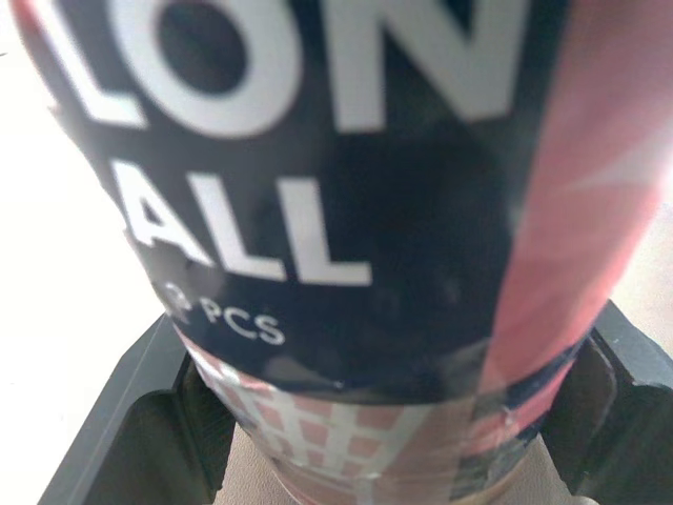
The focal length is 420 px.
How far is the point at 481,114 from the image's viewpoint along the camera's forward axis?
3.5cm

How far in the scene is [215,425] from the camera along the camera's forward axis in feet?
0.222

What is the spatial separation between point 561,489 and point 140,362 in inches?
3.11

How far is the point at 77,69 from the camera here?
3.8cm

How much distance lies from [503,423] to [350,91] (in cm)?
4.8

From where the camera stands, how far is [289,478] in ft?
0.223

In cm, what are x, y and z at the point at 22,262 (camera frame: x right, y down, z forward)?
(-10.5, 0.3, 13.6)

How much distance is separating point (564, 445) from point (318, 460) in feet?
0.134

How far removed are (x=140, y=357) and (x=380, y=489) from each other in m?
0.041

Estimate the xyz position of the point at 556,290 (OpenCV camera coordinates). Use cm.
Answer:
(2.6, 0.5, 4.9)

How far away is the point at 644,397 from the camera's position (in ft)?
0.182

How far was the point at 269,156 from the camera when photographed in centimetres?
3.8

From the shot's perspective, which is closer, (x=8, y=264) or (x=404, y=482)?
(x=404, y=482)

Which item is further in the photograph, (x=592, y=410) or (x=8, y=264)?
(x=8, y=264)

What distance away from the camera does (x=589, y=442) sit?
62 millimetres

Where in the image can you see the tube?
[347, 210]

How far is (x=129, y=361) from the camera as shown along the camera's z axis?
61 mm

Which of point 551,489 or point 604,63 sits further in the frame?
point 551,489
